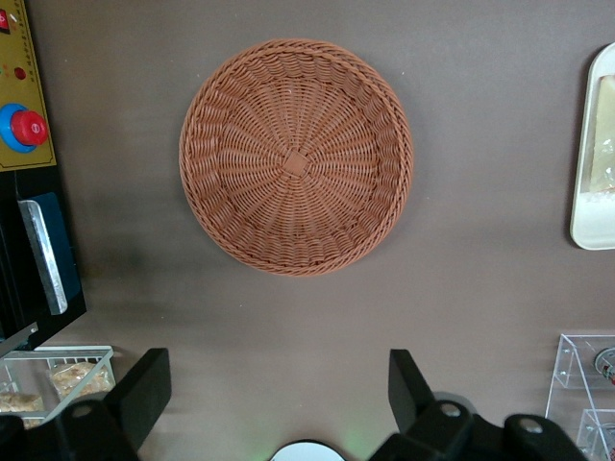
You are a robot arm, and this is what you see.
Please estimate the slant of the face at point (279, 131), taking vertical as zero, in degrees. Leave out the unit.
87
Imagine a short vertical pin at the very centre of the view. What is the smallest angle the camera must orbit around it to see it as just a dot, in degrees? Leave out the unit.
18
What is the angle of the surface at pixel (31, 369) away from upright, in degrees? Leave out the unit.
89
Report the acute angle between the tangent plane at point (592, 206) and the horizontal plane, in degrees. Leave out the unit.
1
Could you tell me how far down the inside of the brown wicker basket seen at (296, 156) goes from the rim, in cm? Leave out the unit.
4.4
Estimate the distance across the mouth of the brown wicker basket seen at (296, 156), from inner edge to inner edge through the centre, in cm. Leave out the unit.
27.3
